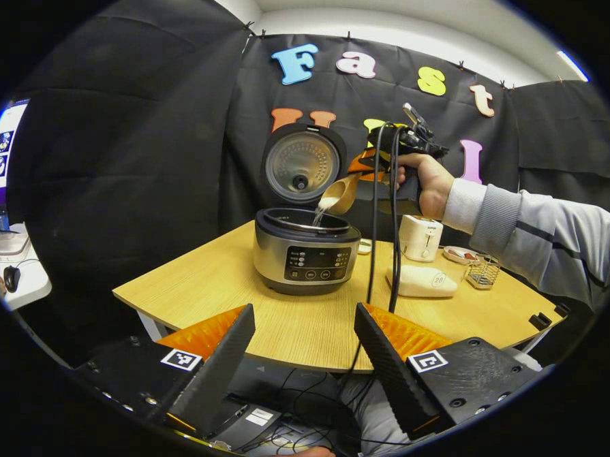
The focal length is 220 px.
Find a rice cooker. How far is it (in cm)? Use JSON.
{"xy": [304, 253], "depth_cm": 36.3}
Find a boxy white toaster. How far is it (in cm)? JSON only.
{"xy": [419, 229], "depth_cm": 68.1}
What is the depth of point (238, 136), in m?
0.985
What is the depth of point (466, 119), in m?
0.900
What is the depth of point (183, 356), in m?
0.064
